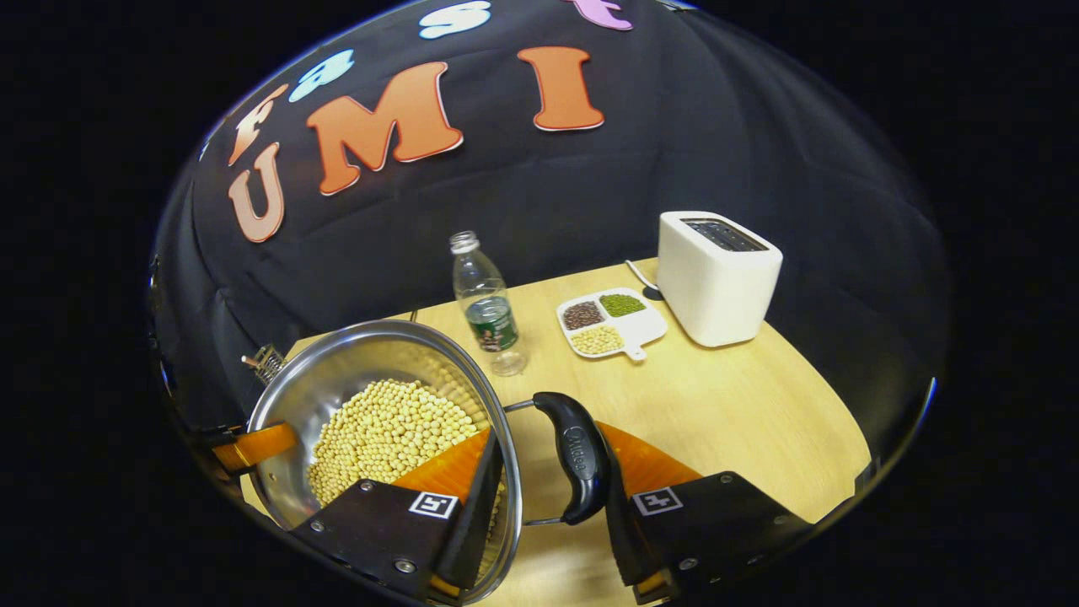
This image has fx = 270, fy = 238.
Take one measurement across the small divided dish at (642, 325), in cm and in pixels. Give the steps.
Physical size ≈ 16.8 cm
Edges: (559, 324), (666, 324)
Apparent size = 666 − 559 = 107 px
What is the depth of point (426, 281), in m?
0.59
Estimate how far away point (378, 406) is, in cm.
19.4
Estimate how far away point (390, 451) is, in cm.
16.0
